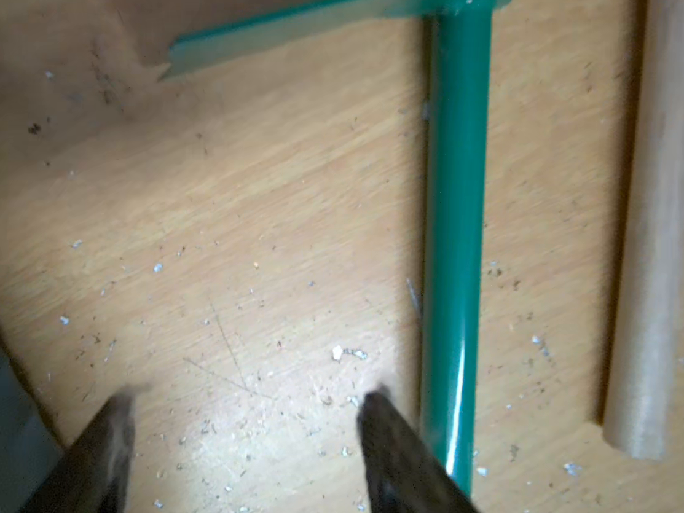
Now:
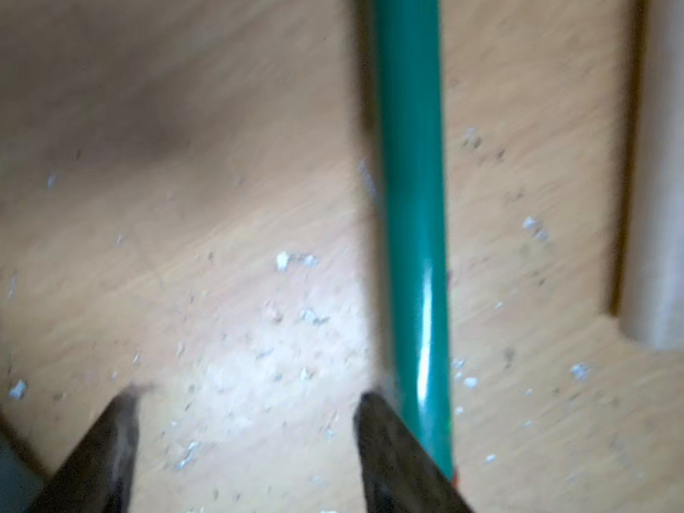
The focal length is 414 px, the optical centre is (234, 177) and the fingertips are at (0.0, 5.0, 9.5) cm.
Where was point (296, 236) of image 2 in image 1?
[350, 333]
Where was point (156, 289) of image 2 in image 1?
[230, 367]
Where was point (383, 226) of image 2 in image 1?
[424, 329]
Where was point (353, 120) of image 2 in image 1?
[405, 245]
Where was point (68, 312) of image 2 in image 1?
[152, 381]
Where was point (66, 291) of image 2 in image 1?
[154, 362]
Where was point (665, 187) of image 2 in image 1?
[642, 327]
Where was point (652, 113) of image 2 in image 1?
[633, 267]
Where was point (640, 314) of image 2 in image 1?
[621, 426]
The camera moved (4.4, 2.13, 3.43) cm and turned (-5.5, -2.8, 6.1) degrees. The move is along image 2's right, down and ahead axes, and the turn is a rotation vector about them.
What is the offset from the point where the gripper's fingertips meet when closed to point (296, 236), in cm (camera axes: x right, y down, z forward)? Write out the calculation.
Match in image 1: (350, 333)
Lens distortion: small
With the camera's turn undone = (350, 333) rotated by (5.5, 2.8, -6.1) degrees = (382, 277)
Parallax in x = 382 - 296 = 86 px
Pixels from centre = 382 - 234 = 148 px
Depth = (focal length × move right - pixels from centre × move ahead) / parallax = (414 × 4.4 - 148 × 3.43) / 86 = (1821.6 - 507.64) / 86 = 1313.96 / 86 = 15.3 cm
Right of the camera ≈ 2.2 cm
Down from the camera ≈ 2.0 cm
Offset = (right, down, depth) - fingertips = (2.2, 2.0, 15.3) - (0.0, 5.0, 9.5) = (2.2, -3.0, 5.8) cm
Between the fingers? no
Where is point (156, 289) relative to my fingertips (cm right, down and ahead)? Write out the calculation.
Match in image 1: (230, 367)
Lens distortion: small
With the camera's turn undone = (230, 367) rotated by (5.5, 2.8, -6.1) degrees = (267, 319)
Parallax in x = 267 - 156 = 111 px
Pixels from centre = 267 - 234 = 33 px
Depth = (focal length × move right - pixels from centre × move ahead) / parallax = (414 × 4.4 - 33 × 3.43) / 111 = (1821.6 - 113.19) / 111 = 1708.41 / 111 = 15.4 cm
Right of the camera ≈ -2.9 cm
Down from the camera ≈ 3.9 cm
Offset = (right, down, depth) - fingertips = (-2.9, 3.9, 15.4) - (0.0, 5.0, 9.5) = (-2.9, -1.1, 5.9) cm
Between the fingers? no
